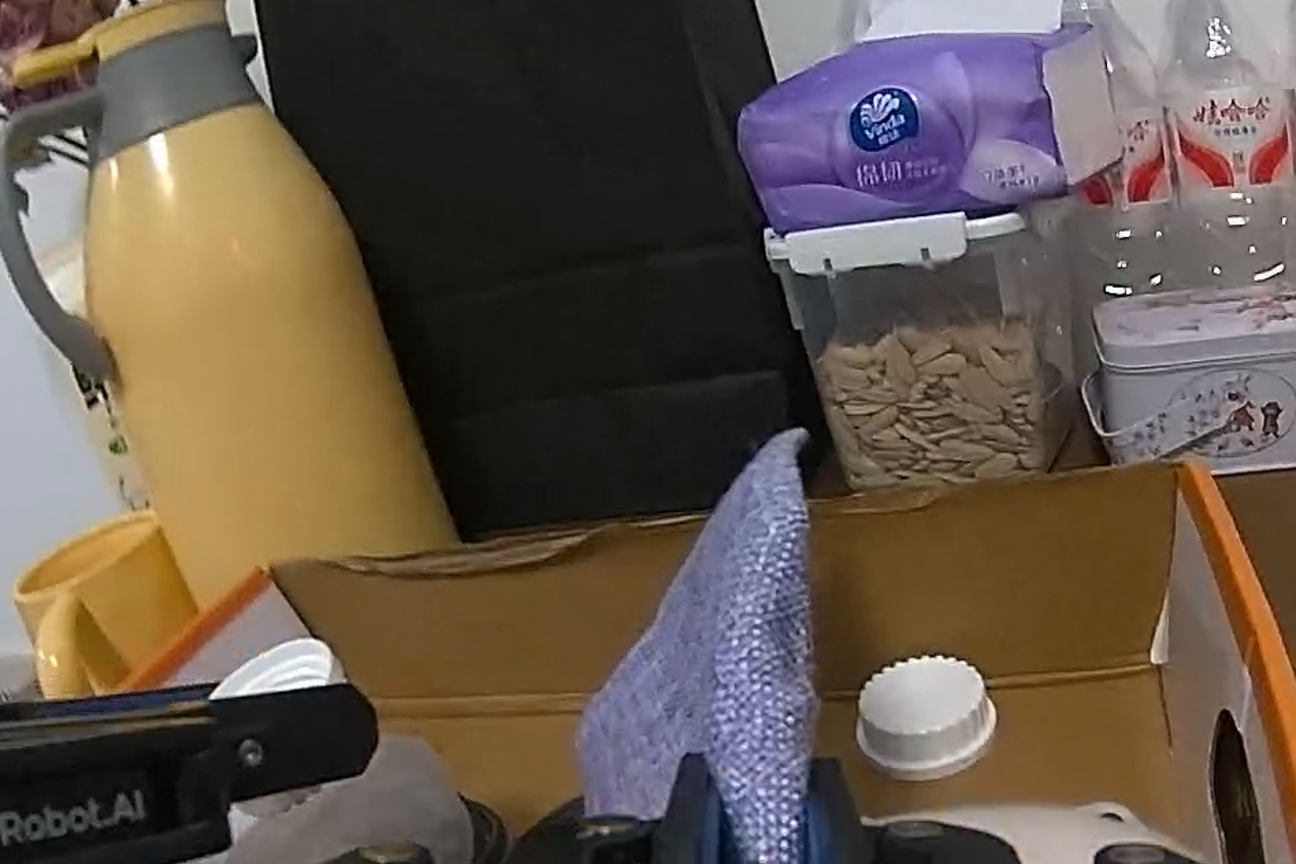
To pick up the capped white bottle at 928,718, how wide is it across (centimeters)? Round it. 4 centimetres
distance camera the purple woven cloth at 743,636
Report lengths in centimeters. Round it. 13 centimetres
